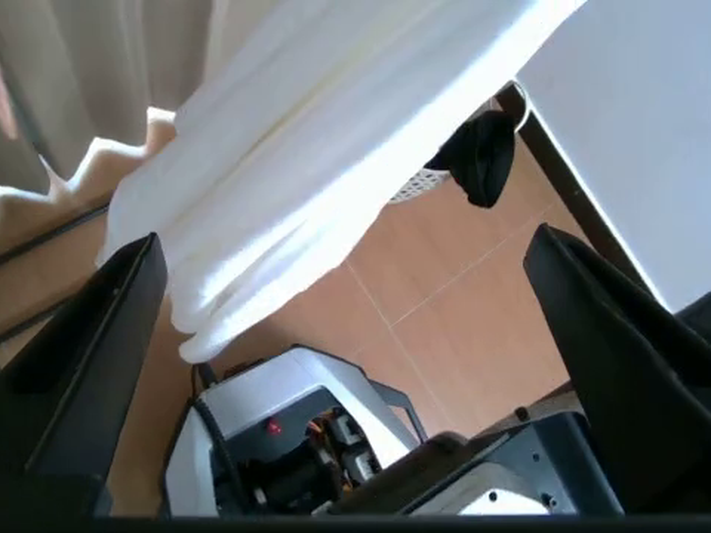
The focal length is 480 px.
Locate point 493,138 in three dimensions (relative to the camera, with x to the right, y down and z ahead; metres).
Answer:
(0.344, -0.322, 1.249)

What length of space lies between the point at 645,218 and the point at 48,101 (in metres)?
1.674

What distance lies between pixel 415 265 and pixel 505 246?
0.343 m

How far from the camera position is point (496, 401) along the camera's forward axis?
145.6 cm

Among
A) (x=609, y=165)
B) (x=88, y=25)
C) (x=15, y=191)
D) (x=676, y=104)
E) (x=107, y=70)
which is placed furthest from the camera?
(x=609, y=165)

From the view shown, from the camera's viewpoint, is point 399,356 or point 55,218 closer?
point 55,218

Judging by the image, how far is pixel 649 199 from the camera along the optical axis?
5.123ft

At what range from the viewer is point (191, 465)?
91.9 cm

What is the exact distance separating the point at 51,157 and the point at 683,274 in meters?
1.828

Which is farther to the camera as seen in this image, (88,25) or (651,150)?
(651,150)

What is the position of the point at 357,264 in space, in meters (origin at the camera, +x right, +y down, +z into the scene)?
(0.003, -0.006, 1.413)

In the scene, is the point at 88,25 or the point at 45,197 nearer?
the point at 88,25

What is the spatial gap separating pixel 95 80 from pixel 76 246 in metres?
0.424

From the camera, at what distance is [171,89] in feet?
3.854

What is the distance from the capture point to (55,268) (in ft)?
3.655

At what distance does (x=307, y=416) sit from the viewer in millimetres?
1033

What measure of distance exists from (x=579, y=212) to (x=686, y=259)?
34.3cm

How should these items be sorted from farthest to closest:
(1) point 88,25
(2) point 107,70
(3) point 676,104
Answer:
(3) point 676,104 > (2) point 107,70 > (1) point 88,25

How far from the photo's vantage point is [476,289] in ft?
5.036

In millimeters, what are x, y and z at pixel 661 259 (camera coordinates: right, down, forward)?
(984, -21, 1644)

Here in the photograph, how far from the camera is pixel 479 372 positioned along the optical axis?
1461 millimetres

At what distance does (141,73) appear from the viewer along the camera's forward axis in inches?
40.20

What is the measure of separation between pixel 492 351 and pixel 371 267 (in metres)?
0.452
